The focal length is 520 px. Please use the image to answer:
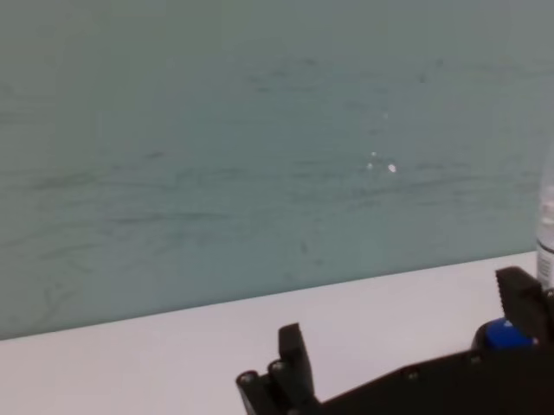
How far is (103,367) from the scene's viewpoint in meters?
0.439

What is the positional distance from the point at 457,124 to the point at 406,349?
0.274 metres

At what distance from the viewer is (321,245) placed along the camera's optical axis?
0.570 meters

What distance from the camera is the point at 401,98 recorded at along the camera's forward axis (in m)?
0.555

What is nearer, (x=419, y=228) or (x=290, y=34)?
(x=290, y=34)

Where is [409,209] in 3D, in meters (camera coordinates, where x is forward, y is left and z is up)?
(0.589, -0.143, 0.008)

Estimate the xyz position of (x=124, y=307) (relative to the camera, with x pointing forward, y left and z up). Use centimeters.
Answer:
(52.6, 16.0, -9.1)

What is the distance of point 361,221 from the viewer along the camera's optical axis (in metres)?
0.576

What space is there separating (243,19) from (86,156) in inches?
7.67

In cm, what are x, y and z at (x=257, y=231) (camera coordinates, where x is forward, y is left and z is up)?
(54.6, 2.8, -1.5)

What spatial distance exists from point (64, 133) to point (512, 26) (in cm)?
47.5

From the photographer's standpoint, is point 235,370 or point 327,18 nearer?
point 235,370

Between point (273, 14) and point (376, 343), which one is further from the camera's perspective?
point (273, 14)

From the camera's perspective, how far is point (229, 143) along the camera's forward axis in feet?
1.697

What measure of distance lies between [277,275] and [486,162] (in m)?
0.273

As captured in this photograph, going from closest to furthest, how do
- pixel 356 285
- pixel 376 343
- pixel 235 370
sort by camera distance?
pixel 235 370 < pixel 376 343 < pixel 356 285

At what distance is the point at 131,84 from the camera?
480 mm

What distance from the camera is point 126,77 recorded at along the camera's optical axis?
1.568 feet

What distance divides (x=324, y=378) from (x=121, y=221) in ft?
0.810

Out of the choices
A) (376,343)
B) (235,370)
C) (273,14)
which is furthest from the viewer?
(273,14)

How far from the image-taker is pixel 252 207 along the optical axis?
53.8 centimetres

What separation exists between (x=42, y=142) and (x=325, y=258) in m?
0.303

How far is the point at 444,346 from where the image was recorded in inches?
17.10
